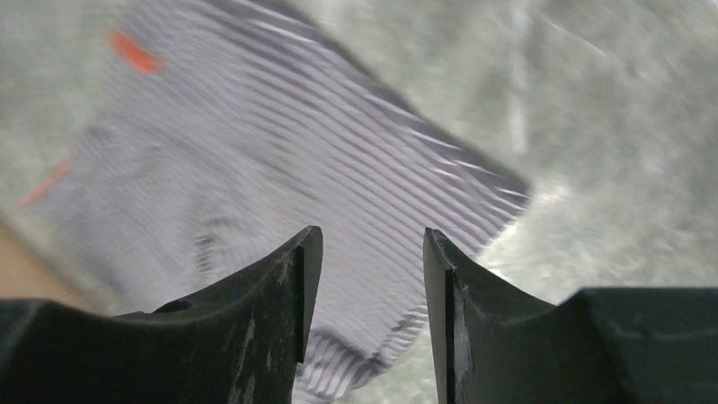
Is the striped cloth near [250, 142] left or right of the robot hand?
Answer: left
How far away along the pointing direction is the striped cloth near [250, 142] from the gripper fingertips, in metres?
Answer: 0.086
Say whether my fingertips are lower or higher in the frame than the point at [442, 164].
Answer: lower
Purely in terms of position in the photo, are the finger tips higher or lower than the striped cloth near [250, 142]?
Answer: lower
